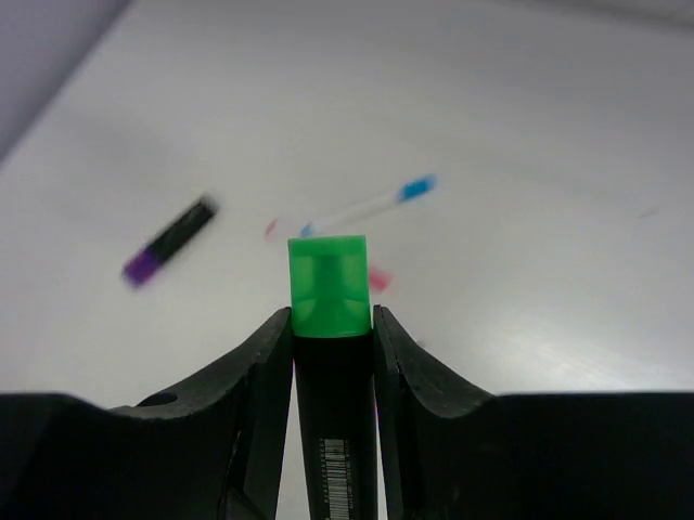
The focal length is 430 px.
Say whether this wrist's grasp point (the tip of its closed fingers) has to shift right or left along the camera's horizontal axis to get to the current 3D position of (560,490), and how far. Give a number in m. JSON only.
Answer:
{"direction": "right", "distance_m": 0.020}

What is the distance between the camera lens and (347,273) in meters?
0.131

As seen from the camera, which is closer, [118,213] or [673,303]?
[673,303]

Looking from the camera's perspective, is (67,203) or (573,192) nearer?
(573,192)

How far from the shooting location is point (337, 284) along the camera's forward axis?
0.428 ft

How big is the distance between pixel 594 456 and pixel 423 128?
0.399 m

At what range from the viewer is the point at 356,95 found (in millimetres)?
428

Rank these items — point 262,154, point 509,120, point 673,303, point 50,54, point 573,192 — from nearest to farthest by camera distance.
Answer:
1. point 673,303
2. point 573,192
3. point 509,120
4. point 262,154
5. point 50,54

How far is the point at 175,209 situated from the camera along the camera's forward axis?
0.419m

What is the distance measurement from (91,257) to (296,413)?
43.2cm

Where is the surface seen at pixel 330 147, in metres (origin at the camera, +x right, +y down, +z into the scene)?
(-0.018, -0.111, 0.412)

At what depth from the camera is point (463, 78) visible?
0.412m

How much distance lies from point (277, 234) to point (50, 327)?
0.769 ft

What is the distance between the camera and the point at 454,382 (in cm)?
8.3

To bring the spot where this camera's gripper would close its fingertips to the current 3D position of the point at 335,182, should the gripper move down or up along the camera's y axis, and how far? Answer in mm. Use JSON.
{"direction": "up", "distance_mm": 94}

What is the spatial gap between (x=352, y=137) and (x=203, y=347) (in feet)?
0.775

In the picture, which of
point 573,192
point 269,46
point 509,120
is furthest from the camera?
point 269,46

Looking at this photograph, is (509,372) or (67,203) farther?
(67,203)

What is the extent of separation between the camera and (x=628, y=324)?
31.1 cm

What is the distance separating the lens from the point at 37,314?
1.338ft

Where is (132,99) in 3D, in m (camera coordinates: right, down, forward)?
(-0.245, -0.186, 0.482)

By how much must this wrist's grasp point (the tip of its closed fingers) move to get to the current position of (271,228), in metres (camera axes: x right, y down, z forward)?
(-0.065, -0.051, 0.242)

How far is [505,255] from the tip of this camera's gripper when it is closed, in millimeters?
238

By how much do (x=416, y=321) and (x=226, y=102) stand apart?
308 millimetres

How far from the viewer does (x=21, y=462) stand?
0.101ft

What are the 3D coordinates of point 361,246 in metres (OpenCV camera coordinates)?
(0.004, -0.005, 0.134)

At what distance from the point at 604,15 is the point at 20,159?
2.085 feet
